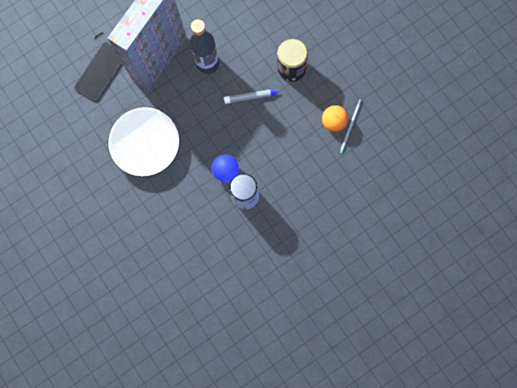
The distance from the camera to the marker at [250, 96] comes out to 181 centimeters.
Judging by eye, the can at [244, 191] is 166 centimeters from the camera.
From where the picture was taken, the box at [148, 39] is about 165 centimeters away.
Seen from the camera, pixel [149, 19] lies at a depth of 159 centimeters.
